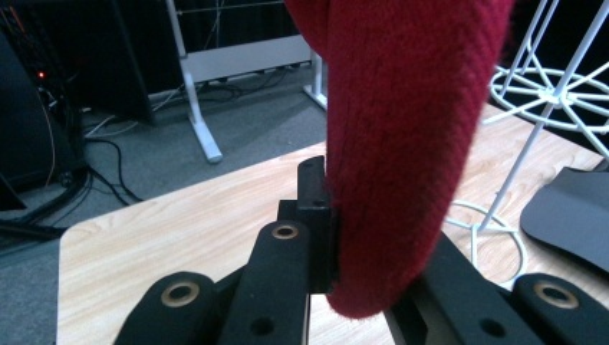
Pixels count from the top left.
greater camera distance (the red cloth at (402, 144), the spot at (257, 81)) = The spot at (257, 81).
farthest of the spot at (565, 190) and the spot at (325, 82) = The spot at (325, 82).
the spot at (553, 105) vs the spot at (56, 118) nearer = The spot at (553, 105).
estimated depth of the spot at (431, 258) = 6.8 cm.
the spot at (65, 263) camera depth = 36.4 cm.
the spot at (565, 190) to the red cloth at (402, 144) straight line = 50.1 cm.
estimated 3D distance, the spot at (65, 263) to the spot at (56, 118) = 130.7 cm.
